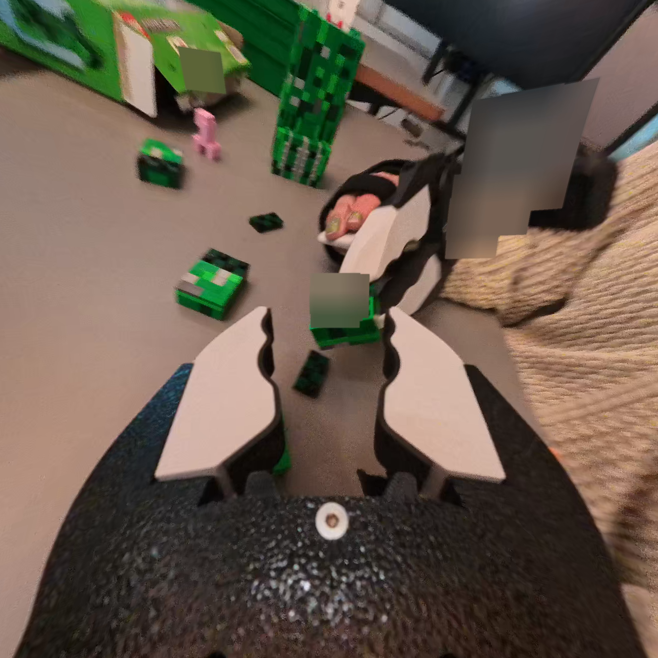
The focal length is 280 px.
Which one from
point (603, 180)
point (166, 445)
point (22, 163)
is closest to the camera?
point (166, 445)

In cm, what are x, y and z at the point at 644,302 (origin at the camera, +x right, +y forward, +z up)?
(25.6, 22.3, 2.1)

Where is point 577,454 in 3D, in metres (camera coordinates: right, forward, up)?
(0.214, 0.237, -0.108)

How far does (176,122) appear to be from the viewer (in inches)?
13.18

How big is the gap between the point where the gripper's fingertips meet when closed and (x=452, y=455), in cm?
9.3

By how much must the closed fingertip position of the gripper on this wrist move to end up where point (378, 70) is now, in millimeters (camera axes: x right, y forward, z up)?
(132, 587, 675)

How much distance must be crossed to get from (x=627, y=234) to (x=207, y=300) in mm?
375

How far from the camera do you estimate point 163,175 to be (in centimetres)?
25.0

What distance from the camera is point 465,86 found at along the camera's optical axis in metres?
2.485

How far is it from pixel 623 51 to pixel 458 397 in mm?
2808

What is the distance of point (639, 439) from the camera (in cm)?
20.2

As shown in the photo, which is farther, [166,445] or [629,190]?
[629,190]

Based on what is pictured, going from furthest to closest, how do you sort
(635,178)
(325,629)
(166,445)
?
(635,178) > (166,445) > (325,629)

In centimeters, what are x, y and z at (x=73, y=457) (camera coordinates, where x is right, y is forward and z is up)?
(-11.6, 12.5, -5.8)

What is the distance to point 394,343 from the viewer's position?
0.332 feet

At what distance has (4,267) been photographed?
0.162m

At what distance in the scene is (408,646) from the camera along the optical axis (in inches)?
1.46

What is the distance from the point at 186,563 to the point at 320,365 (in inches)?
6.07

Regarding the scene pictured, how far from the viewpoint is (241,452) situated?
6.4 centimetres

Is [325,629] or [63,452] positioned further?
[63,452]

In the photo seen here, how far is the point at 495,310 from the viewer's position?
1.147ft

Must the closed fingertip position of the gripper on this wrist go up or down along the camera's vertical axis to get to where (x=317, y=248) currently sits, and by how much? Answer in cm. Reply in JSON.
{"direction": "up", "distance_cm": 7.5}

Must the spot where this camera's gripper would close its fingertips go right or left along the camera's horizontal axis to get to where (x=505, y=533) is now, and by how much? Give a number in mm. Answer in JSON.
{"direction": "right", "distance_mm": 33}

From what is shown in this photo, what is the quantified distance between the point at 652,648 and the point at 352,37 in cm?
49.5

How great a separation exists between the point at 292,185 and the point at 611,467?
1.369 feet

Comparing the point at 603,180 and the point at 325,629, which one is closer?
the point at 325,629

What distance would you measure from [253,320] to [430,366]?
0.070m
